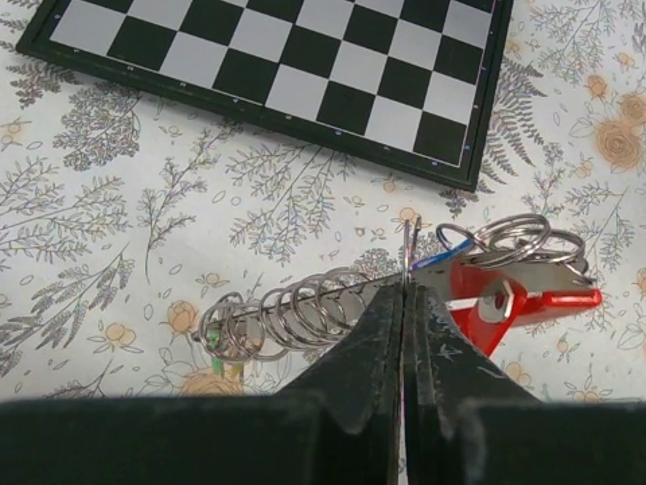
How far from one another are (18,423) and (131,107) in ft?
1.360

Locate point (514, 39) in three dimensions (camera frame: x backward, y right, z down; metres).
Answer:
(-0.467, 0.163, -0.173)

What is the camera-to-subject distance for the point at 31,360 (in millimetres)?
370

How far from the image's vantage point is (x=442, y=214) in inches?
16.37

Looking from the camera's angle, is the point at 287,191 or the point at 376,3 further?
the point at 376,3

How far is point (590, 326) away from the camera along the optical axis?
399 millimetres

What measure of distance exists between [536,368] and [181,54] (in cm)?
32.8

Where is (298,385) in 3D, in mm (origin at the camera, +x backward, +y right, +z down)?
(-86, -3, 21)

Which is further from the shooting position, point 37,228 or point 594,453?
point 37,228

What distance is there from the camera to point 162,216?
1.313ft

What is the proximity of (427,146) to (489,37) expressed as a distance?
0.376ft

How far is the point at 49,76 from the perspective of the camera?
0.424 metres

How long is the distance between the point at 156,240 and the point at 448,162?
203mm

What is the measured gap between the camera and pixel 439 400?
7.5 centimetres

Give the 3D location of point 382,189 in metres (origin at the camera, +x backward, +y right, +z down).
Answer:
(-0.418, 0.045, -0.039)

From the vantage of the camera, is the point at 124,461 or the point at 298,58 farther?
the point at 298,58

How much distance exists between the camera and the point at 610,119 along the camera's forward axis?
1.485 feet

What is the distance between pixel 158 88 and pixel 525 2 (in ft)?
1.030

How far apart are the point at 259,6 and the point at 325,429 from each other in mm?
434

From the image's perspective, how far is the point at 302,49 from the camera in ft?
1.384

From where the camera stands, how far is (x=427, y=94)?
42.0 cm

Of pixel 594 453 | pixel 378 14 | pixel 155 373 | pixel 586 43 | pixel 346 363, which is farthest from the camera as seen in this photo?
pixel 586 43

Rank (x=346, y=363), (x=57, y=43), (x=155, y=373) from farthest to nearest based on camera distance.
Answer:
1. (x=57, y=43)
2. (x=155, y=373)
3. (x=346, y=363)
